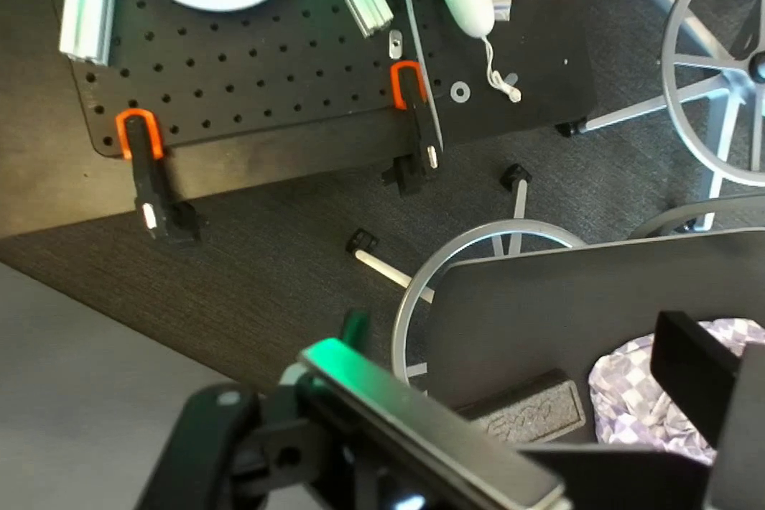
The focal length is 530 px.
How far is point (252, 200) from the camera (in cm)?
122.1
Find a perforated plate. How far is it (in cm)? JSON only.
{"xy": [274, 65], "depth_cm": 46.7}
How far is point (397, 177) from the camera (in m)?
0.538
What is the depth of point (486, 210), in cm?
136.0
